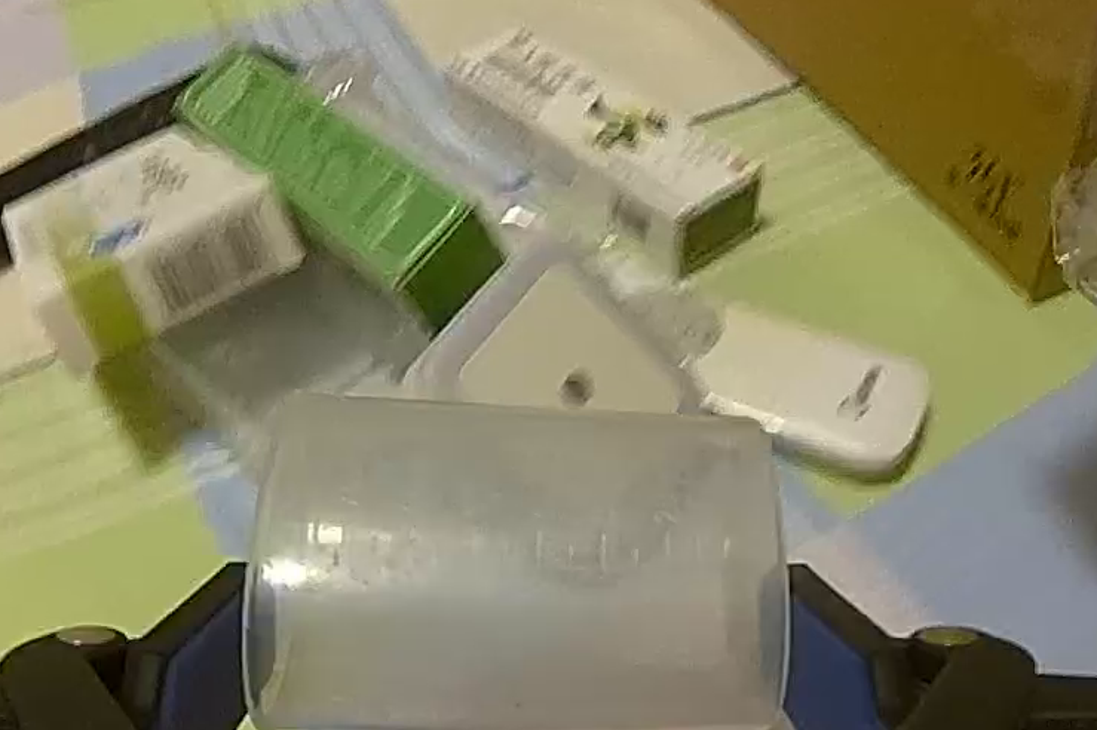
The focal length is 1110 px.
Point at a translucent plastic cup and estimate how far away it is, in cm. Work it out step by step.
Location: (514, 567)
Opposite edges: (248, 560), (786, 581)
Size in the image = sqrt((786 - 248)**2 + (581 - 560)**2) = 538 px
True size ~ 6.9 cm
Distance from the camera = focal length * true size / size in the image = 1110 * 6.9 / 538 = 14.2 cm
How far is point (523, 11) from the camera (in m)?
0.48
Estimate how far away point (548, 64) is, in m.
0.40
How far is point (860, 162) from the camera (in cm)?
39.0
